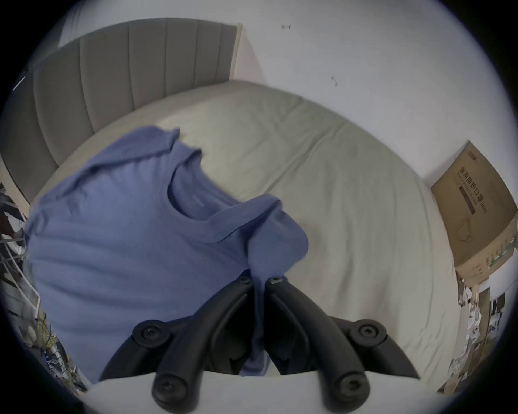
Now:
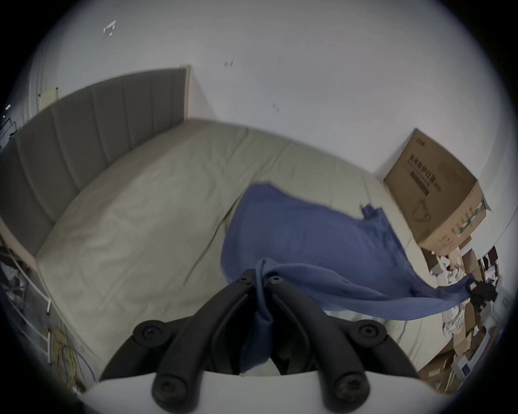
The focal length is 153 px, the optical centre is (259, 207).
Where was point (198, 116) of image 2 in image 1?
[245, 78]
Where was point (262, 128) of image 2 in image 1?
[316, 101]
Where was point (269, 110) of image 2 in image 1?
[326, 83]
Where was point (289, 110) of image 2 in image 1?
[349, 87]
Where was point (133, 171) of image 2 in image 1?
[162, 113]
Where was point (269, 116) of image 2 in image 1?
[326, 89]
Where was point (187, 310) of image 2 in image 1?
hidden
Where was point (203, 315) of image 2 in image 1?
on the gripper
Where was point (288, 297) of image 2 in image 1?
on the gripper
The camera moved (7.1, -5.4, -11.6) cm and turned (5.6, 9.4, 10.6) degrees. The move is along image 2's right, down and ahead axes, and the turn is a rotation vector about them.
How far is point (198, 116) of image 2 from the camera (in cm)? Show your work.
Same point in image 1: (245, 78)
Lens distortion: too large to triangulate
Depth by eye ≈ 86.1 cm
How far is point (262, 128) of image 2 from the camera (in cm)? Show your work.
Same point in image 1: (316, 101)
Lens distortion: too large to triangulate
Depth by eye ≈ 87.9 cm
